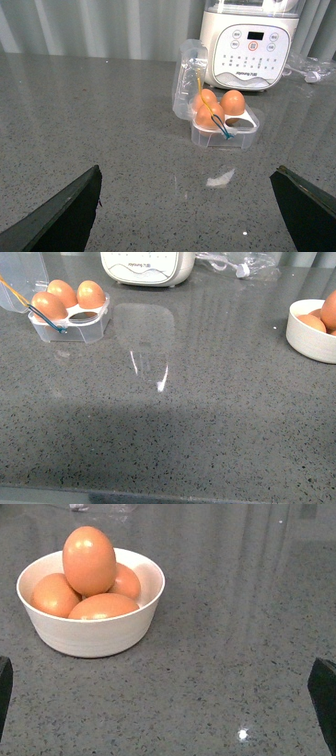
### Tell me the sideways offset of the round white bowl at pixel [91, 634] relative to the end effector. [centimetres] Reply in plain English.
I'd say 3.2 centimetres to the left.

